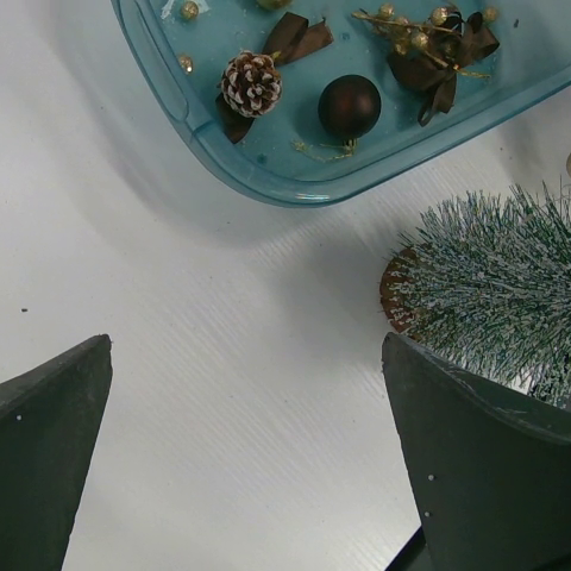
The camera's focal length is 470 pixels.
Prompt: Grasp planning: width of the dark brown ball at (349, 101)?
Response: 46 mm

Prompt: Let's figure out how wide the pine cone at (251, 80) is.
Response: 43 mm

